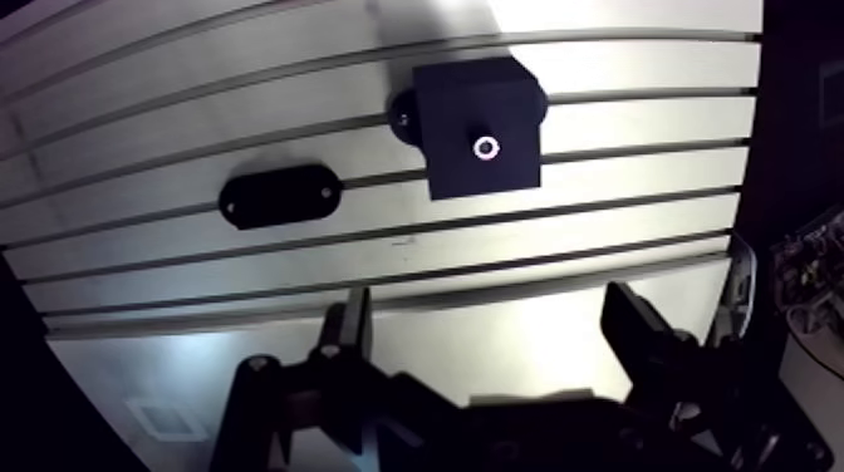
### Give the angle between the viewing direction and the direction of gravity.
33°.

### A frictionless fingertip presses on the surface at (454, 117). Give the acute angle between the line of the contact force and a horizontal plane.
89°.

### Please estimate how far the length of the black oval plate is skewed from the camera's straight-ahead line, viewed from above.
89°.

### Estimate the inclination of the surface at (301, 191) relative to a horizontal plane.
27°.

